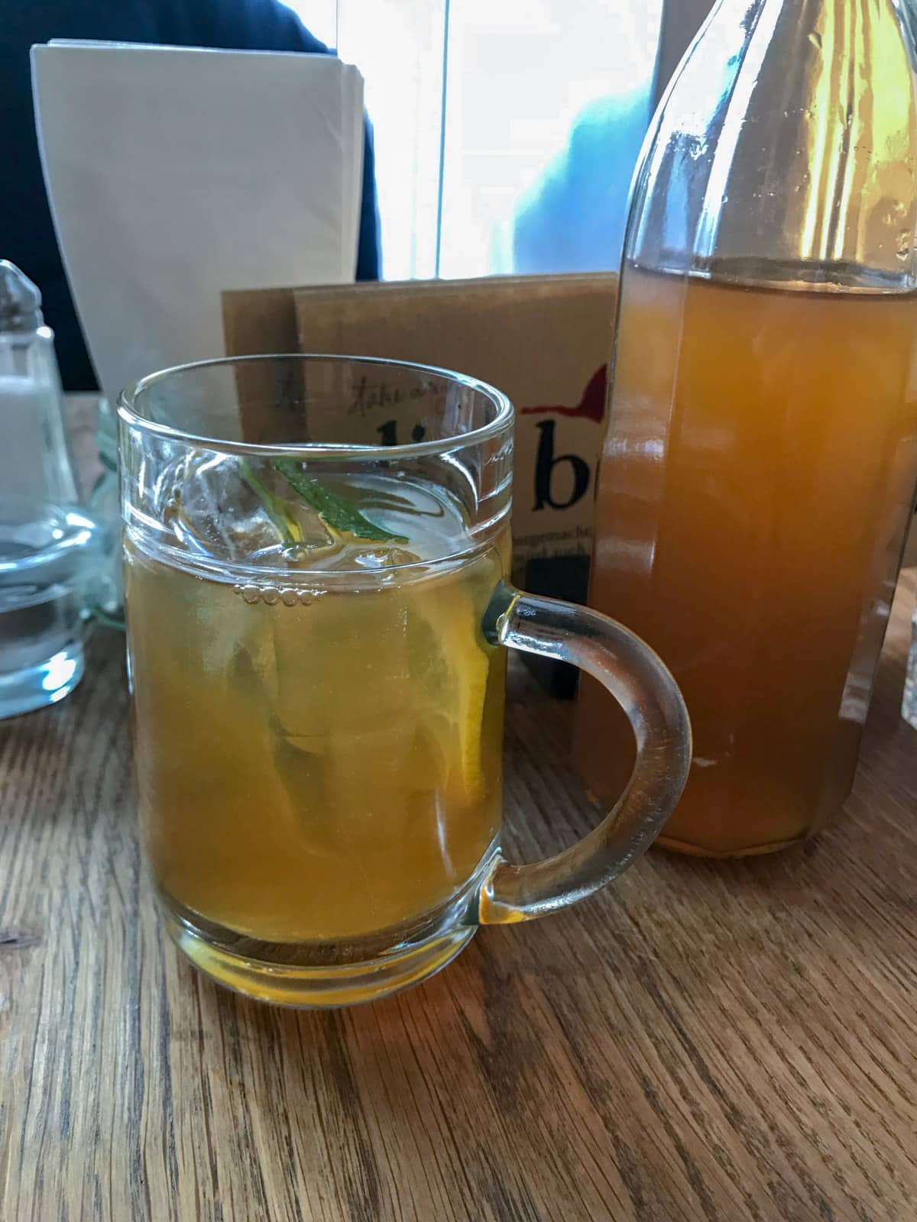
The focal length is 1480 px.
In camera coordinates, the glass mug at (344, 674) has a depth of 28.5 cm.
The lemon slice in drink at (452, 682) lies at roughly 29.7 cm from the camera.
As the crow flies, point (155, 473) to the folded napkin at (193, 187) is 23.5 cm.
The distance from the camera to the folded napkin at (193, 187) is 49.4 cm.
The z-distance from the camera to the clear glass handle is 29.7 cm.
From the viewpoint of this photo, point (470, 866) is 31.4 cm away.
